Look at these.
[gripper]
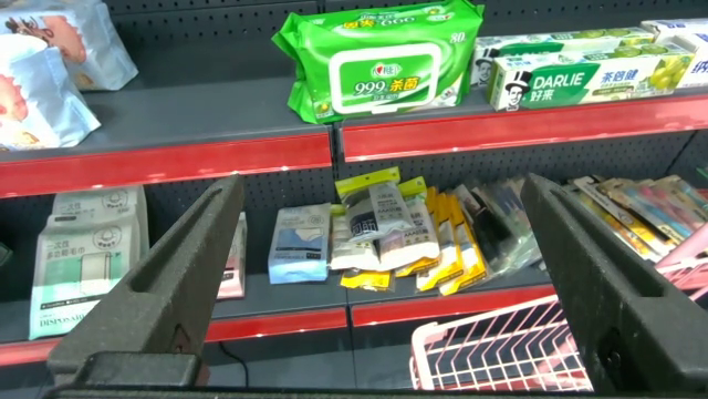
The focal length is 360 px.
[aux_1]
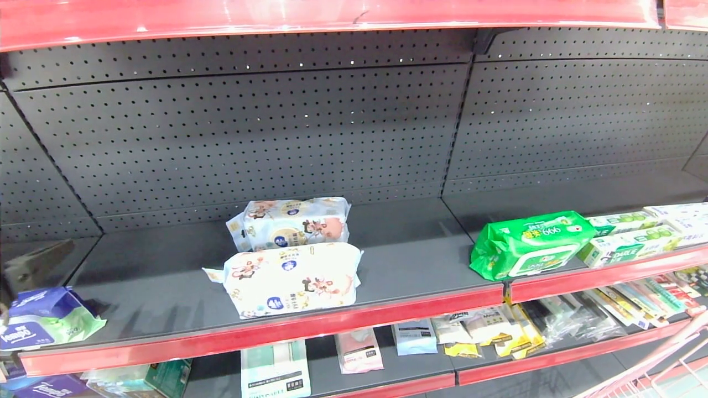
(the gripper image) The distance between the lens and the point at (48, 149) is 16.2 in.
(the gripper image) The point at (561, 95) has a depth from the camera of 16.8 in.
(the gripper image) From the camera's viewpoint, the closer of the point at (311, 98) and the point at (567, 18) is the point at (311, 98).
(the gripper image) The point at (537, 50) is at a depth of 17.4 in.
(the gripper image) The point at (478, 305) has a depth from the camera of 29.2 in.
